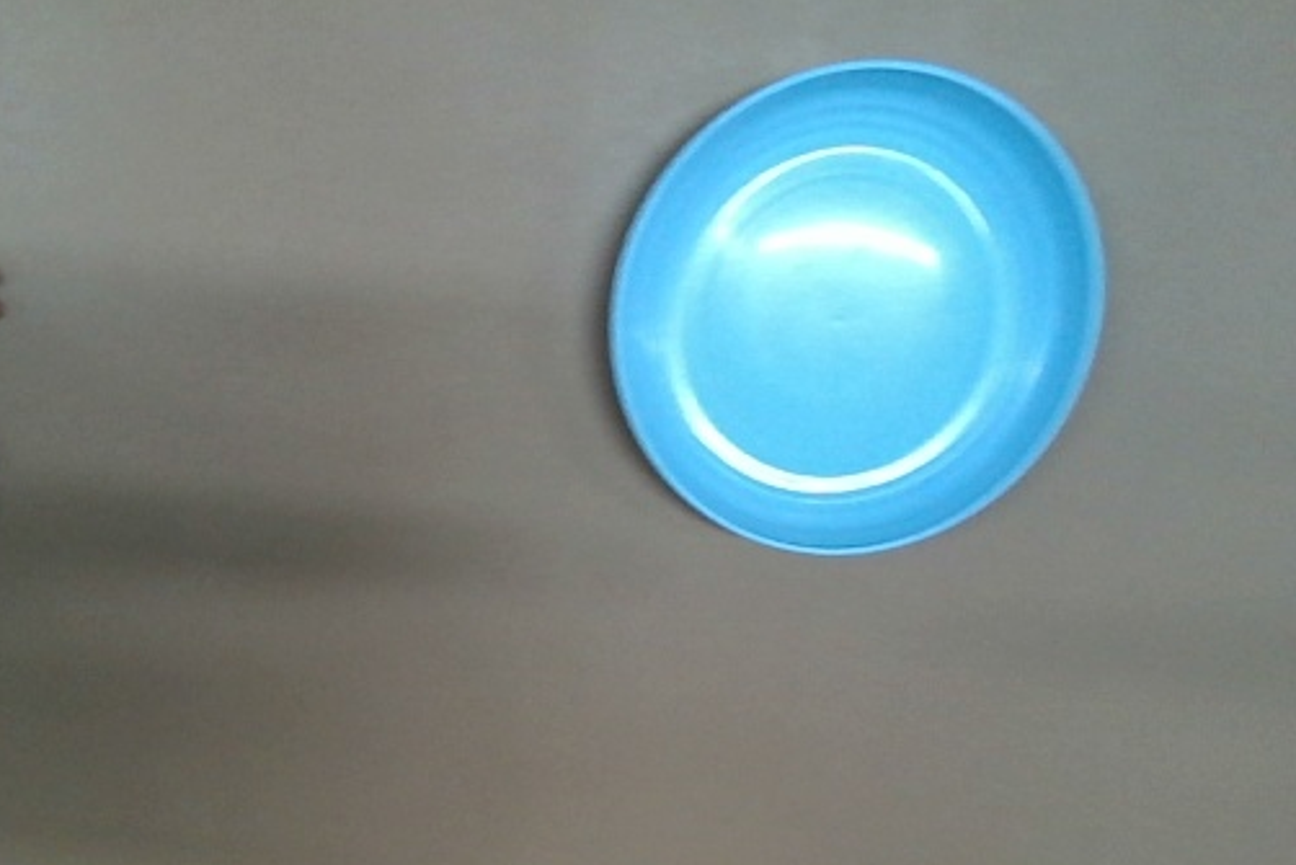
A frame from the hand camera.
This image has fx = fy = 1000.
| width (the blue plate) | 199 mm |
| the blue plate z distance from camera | 424 mm |
